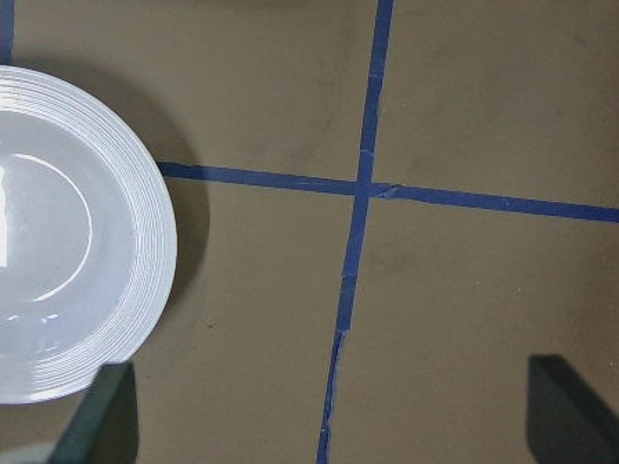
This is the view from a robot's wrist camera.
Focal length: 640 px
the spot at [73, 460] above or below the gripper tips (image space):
below
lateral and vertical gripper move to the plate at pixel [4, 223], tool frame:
left 0.20 m / down 0.03 m
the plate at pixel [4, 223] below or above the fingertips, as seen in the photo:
above
